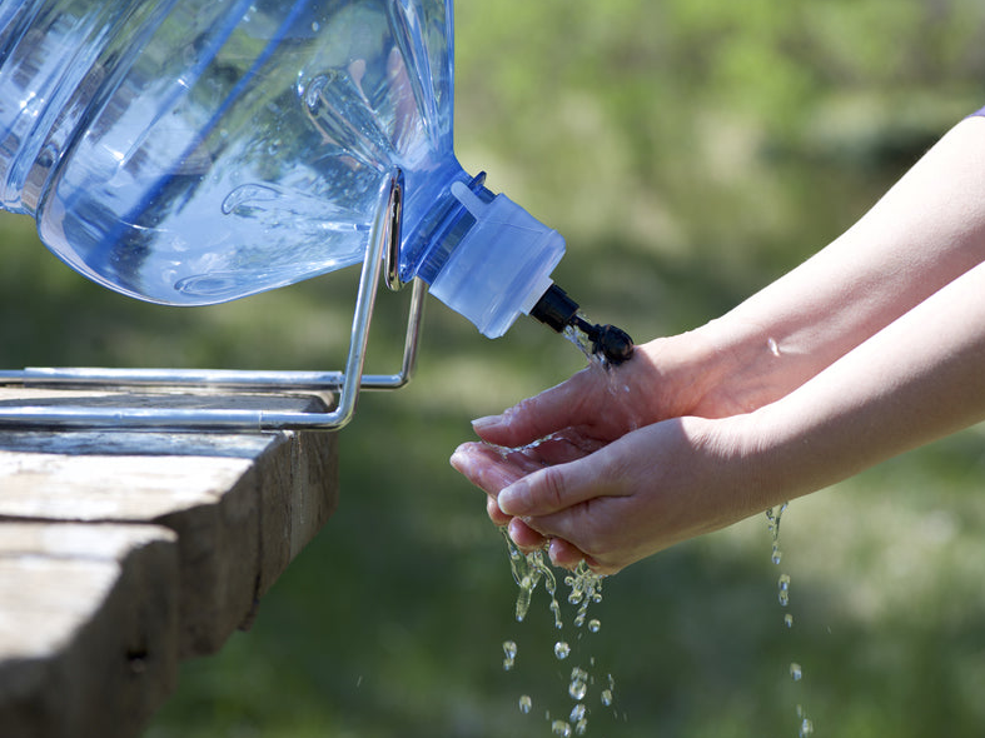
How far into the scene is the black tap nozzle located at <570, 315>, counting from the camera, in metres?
0.745
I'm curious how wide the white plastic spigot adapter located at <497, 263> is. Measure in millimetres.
54
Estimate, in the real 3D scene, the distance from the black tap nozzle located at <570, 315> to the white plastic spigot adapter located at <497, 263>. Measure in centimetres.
4.6
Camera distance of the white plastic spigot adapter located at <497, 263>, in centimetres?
71.6
